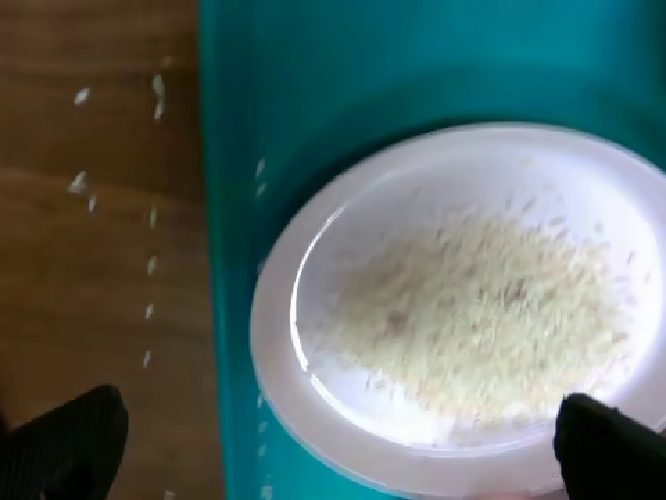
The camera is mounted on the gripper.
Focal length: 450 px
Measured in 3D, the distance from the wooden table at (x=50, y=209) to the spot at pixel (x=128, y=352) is eight centimetres.
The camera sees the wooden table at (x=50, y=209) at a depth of twenty centimetres.
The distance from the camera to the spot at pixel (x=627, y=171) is fifteen centimetres.
